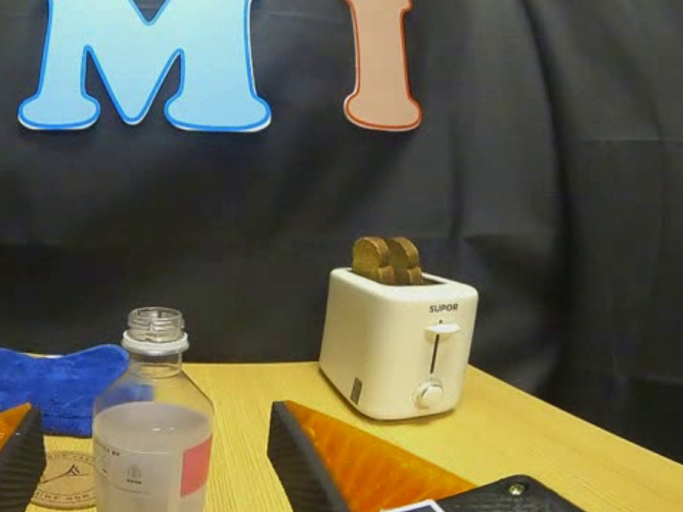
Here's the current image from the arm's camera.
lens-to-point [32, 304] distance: 53.6cm
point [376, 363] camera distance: 48.0cm
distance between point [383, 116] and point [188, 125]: 30.9cm
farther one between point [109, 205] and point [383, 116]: point [383, 116]
